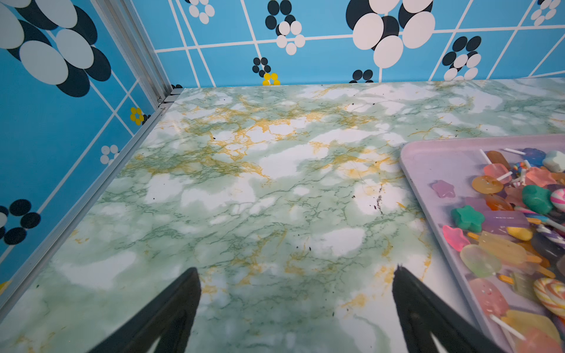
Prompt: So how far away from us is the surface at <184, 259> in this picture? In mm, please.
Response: Approx. 180 mm

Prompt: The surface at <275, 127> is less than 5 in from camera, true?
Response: Nope

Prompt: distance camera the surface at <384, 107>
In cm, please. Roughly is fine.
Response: Approx. 33 cm

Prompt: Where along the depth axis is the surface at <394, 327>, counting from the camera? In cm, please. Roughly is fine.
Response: Approx. 14 cm

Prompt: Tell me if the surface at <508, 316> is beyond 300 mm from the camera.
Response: Nope

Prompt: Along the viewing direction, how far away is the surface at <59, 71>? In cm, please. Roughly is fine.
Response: Approx. 25 cm

